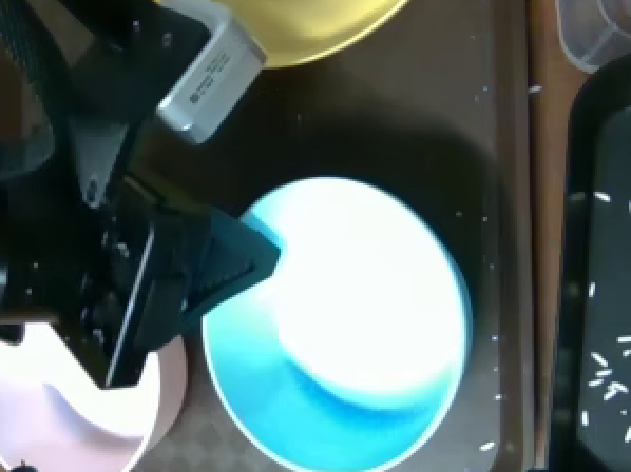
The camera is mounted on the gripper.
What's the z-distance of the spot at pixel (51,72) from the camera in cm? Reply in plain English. Depth: 20.7cm.
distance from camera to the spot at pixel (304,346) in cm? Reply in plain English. The spot at pixel (304,346) sits about 32.2cm away.
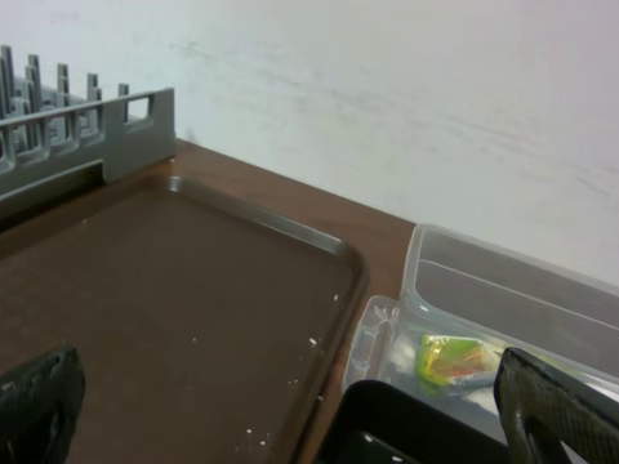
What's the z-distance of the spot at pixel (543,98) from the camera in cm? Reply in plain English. Depth: 51.2cm.
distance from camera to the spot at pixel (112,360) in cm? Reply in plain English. The spot at pixel (112,360) sits about 28.7cm away.
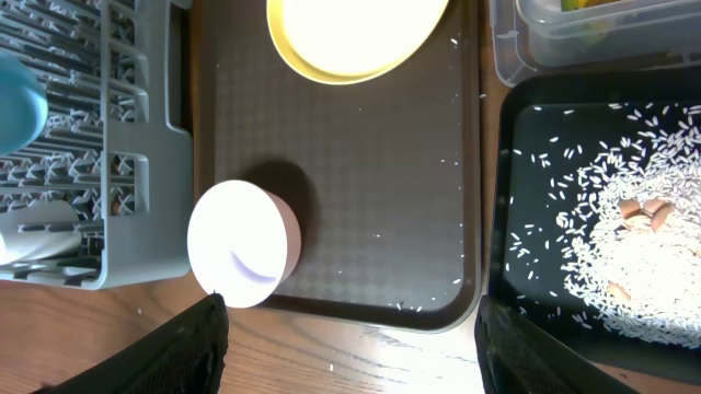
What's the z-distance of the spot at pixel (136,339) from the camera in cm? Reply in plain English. Depth: 46.0cm.
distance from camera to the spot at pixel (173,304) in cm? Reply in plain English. The spot at pixel (173,304) sits about 43.3cm away.
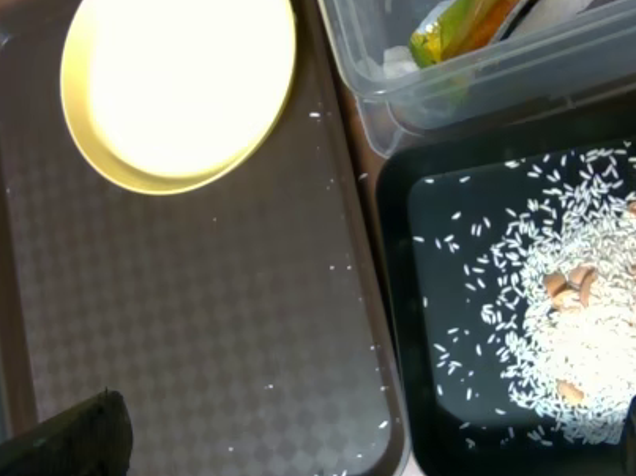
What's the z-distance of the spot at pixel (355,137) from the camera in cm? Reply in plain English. Depth: 33.2cm.
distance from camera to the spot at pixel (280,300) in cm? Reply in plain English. The spot at pixel (280,300) sits about 34.2cm away.
